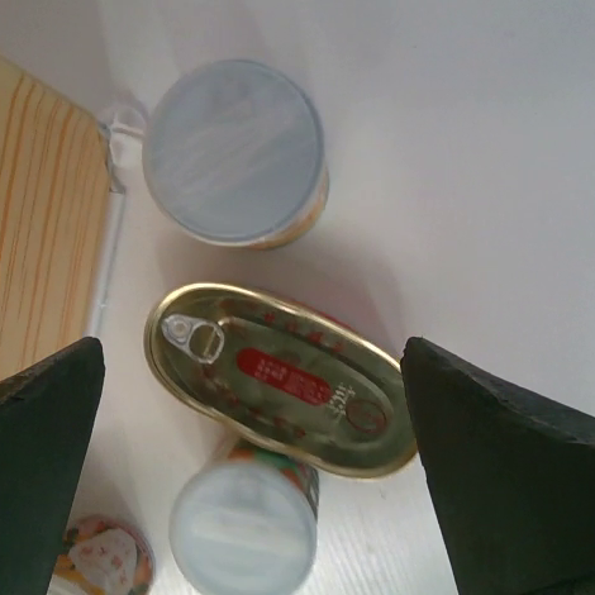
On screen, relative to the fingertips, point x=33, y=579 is lower.
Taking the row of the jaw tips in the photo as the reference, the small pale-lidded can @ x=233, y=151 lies above it.
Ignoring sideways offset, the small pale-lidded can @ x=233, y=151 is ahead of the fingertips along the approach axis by 0.089 metres.
